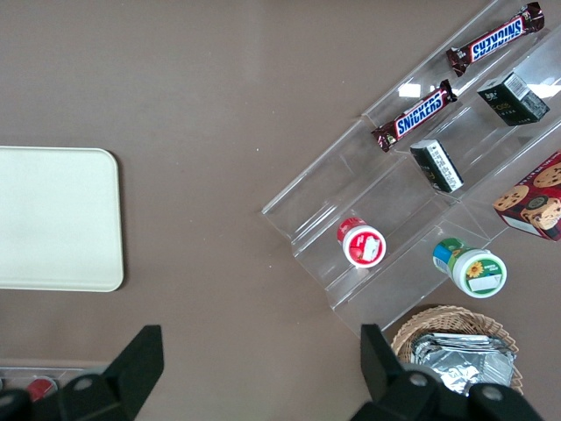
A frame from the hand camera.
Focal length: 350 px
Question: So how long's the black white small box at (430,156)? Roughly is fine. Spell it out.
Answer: seventy-six millimetres

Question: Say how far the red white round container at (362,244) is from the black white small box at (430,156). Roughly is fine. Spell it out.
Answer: one hundred forty-two millimetres

